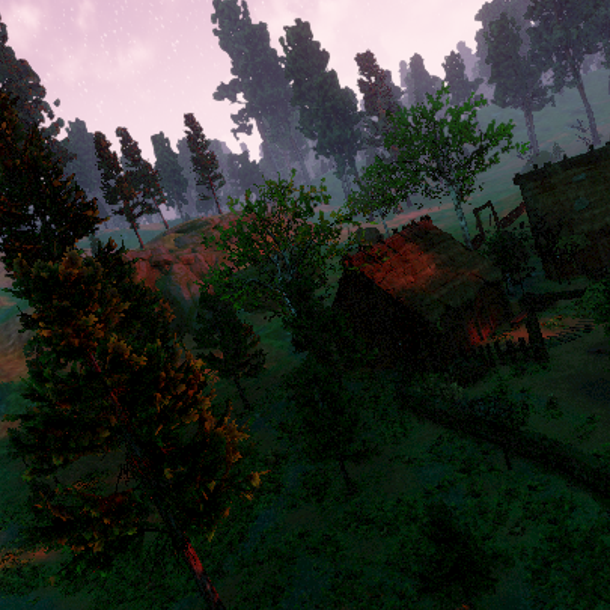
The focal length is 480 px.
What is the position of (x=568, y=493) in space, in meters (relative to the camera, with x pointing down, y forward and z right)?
(6.43, 17.77, 8.85)

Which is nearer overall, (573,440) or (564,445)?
(564,445)

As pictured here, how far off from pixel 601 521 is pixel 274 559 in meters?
11.3

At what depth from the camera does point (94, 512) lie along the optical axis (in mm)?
12174

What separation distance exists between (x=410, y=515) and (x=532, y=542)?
4.21 metres

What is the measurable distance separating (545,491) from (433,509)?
678 centimetres

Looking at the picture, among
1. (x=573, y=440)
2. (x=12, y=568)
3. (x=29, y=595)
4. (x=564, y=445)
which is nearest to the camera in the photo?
(x=564, y=445)

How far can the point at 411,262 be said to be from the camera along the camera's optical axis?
31893mm

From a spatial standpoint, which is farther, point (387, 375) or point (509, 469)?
point (387, 375)

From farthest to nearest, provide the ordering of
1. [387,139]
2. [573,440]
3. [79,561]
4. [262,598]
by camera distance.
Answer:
[387,139], [573,440], [262,598], [79,561]

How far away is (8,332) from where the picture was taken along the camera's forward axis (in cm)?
5973

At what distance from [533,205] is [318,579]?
106 ft

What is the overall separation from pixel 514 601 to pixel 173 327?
148ft

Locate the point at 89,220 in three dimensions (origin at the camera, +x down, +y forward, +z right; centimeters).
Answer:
(-452, 2455, -1160)

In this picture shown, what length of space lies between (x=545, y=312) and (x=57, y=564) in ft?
108

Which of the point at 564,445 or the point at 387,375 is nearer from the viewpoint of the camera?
the point at 564,445

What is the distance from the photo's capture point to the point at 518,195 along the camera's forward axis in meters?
74.6

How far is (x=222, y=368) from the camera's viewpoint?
31.6m

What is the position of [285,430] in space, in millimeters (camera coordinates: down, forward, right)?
(7561, 29329, -1348)

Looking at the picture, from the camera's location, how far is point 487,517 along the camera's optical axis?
17.8 m

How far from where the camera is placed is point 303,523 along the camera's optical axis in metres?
20.6

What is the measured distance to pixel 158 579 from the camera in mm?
21493

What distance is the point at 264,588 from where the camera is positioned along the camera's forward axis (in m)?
17.8
